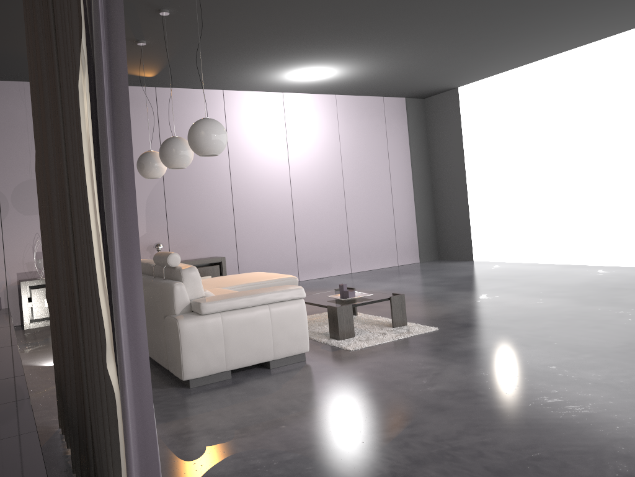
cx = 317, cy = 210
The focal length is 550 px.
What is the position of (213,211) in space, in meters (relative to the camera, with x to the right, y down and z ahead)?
(-1.53, 0.00, 8.02)

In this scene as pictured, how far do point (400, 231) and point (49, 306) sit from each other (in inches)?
293

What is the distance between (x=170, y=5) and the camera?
4.91 m

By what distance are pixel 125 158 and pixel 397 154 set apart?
325 inches

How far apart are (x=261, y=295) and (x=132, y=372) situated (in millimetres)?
1911

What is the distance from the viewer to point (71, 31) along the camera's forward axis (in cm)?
154

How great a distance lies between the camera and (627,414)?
8.24ft

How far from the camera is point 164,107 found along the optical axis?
773 centimetres

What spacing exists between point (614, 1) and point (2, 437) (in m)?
6.49

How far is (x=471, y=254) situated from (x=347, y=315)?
5605 millimetres

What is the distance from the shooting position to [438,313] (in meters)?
5.21

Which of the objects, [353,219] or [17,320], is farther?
[353,219]

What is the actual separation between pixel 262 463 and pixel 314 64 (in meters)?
5.74

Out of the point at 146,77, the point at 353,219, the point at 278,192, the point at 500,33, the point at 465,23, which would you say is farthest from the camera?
the point at 353,219

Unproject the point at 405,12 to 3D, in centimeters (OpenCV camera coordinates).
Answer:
(90, -202, 558)

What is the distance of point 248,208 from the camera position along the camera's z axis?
8301mm

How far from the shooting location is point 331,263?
354 inches

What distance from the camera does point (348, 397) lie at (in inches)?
121

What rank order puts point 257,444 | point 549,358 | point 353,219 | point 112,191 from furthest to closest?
point 353,219
point 549,358
point 257,444
point 112,191

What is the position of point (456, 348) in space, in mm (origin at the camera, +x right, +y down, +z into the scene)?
(988, 974, 3898)

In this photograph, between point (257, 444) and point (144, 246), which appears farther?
point (144, 246)

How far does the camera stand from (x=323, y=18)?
219 inches

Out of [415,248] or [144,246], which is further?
[415,248]
